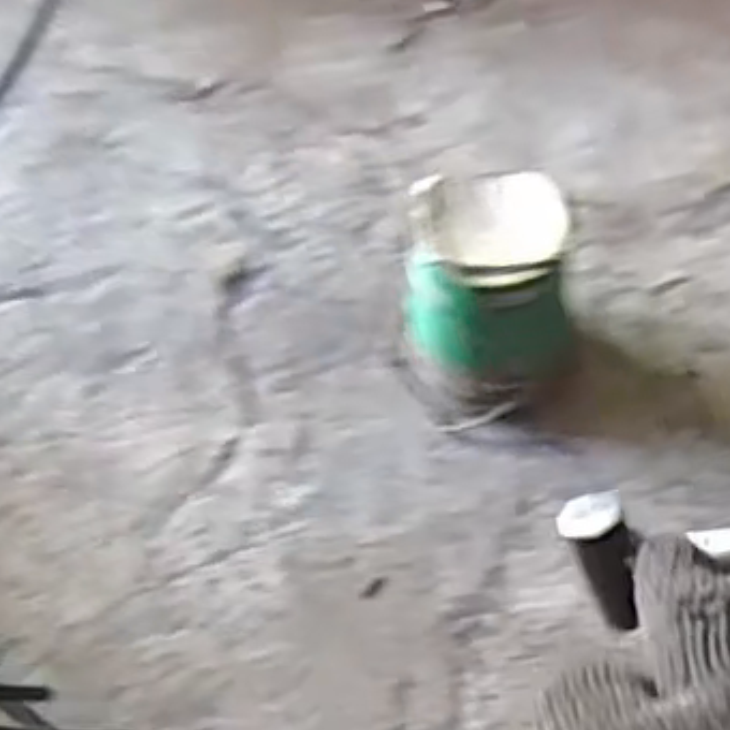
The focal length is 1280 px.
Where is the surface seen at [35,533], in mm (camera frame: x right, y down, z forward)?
(-369, 191, 1447)

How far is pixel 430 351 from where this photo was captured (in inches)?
57.05

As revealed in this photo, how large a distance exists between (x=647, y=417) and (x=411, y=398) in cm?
28.2

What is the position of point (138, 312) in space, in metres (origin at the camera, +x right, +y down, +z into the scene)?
(-0.284, -0.063, 1.653)

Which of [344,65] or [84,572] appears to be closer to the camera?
[84,572]

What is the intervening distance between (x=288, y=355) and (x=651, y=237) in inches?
19.77

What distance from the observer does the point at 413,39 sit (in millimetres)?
1927

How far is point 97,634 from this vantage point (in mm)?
1386

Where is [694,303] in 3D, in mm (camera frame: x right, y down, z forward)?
(421, -78, 1624)

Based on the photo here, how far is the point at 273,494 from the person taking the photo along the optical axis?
148.4 cm

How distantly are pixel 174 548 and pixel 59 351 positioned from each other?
1.082ft

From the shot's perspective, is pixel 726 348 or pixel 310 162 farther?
pixel 310 162

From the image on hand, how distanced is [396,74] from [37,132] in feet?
1.661

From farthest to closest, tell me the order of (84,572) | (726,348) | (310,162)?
1. (310,162)
2. (726,348)
3. (84,572)

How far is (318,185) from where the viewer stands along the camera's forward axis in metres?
1.770

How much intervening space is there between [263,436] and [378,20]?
2.354ft

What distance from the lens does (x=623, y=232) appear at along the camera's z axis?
66.31 inches

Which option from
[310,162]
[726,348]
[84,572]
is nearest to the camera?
[84,572]

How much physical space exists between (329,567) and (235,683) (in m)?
0.168

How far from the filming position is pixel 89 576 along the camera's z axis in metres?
1.423

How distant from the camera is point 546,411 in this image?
1.494 metres

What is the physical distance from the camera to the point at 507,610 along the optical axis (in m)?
1.363

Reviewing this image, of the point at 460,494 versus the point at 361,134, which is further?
the point at 361,134
